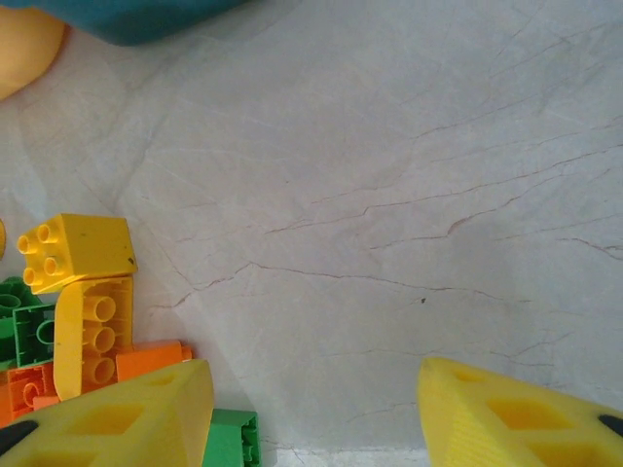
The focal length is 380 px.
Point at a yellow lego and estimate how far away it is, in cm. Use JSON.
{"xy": [72, 247], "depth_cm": 18.0}
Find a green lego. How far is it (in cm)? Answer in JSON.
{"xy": [33, 321], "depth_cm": 20.8}
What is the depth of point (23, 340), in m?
0.20
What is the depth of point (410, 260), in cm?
15.5
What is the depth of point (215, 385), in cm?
18.9
